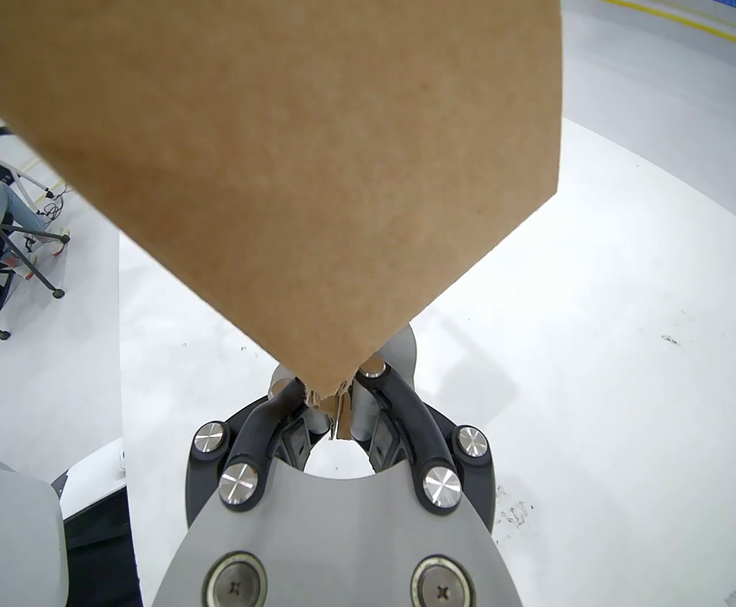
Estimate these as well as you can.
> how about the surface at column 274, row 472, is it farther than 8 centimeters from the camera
No
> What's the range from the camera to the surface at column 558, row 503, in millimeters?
159 millimeters
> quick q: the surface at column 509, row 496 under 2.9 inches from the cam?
No
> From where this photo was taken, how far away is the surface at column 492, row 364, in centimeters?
20.8 centimeters
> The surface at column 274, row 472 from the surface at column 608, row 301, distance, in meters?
0.264 meters
